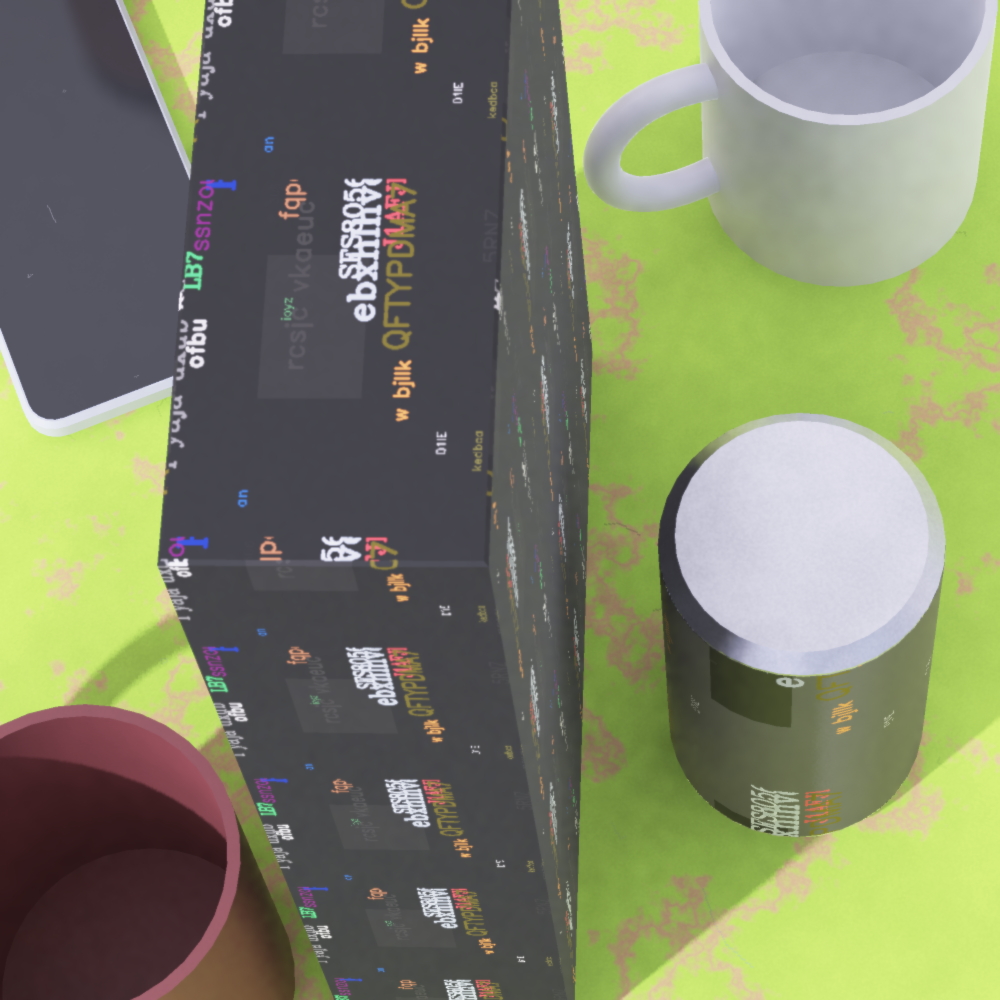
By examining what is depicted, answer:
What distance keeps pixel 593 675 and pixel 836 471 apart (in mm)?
137

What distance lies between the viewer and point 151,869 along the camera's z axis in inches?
34.18

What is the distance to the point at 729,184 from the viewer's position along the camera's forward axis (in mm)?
911

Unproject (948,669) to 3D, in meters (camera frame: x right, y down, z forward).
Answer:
(0.118, 0.045, 0.880)

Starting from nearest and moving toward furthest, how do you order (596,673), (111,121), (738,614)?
(738,614) → (596,673) → (111,121)

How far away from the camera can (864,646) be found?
755mm

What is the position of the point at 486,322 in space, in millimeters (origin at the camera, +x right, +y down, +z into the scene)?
(-2, -31, 592)

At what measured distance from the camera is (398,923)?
763 millimetres

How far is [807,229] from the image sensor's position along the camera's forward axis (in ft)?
2.963

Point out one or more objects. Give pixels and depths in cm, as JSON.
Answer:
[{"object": "mug", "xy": [812, 163], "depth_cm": 87.1}]

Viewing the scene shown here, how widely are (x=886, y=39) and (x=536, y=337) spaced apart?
288 mm

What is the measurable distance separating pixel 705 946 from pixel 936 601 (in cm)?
13.2

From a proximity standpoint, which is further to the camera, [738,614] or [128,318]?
[128,318]

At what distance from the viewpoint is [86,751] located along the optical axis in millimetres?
804

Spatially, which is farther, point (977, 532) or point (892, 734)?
point (977, 532)

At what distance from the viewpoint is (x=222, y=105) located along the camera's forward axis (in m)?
0.615

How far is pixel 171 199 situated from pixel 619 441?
0.147m

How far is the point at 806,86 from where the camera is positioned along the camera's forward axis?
952 mm
